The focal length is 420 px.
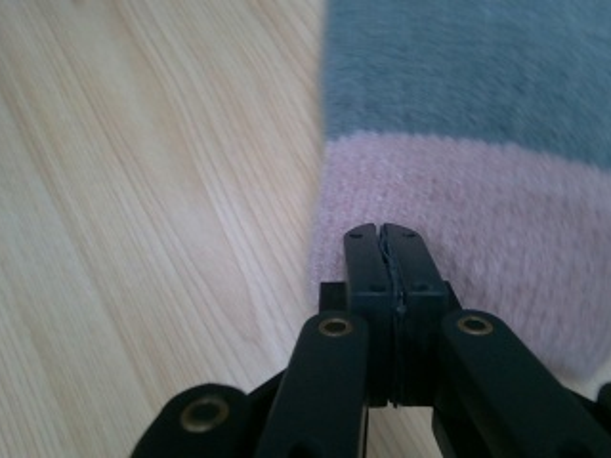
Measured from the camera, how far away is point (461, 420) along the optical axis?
6.2 cm

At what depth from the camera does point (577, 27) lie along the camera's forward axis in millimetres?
118

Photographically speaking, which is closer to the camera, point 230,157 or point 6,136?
point 230,157

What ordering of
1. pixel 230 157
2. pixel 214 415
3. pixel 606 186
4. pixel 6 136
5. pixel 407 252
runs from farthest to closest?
pixel 6 136 → pixel 230 157 → pixel 606 186 → pixel 407 252 → pixel 214 415

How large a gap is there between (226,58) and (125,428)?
0.407 ft

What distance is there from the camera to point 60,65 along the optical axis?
160 millimetres

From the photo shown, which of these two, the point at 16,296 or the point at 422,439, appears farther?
the point at 16,296

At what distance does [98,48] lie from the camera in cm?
15.7

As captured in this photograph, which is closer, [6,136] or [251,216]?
[251,216]

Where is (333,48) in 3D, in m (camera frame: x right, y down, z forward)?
(0.009, -0.059, 0.136)

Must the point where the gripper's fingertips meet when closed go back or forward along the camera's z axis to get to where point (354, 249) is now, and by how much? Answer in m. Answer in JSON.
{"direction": "back", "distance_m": 0.021}

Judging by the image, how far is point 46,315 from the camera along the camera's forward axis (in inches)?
5.70

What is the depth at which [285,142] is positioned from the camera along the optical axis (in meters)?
0.135

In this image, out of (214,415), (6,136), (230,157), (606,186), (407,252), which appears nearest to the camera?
(214,415)

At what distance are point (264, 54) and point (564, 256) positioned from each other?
111mm

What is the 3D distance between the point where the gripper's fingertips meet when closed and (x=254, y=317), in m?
0.043

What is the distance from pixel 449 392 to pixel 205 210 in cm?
9.6

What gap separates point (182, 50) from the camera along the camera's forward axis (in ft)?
0.490

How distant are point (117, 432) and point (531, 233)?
5.24 inches

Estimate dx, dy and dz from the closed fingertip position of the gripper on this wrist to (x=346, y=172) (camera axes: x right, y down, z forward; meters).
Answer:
(-0.008, -0.022, 0.004)

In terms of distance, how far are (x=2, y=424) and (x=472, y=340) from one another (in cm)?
15.4

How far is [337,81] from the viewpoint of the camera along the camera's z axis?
0.132 metres

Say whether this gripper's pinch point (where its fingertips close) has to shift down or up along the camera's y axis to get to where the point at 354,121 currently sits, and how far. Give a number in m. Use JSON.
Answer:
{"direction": "up", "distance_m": 0.038}

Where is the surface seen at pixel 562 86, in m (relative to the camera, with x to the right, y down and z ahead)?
(0.076, -0.042, 0.116)

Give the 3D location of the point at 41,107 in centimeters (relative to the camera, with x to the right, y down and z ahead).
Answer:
(-9.5, -4.4, 15.9)

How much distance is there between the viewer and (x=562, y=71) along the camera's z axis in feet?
0.381

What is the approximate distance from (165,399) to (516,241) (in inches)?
4.38
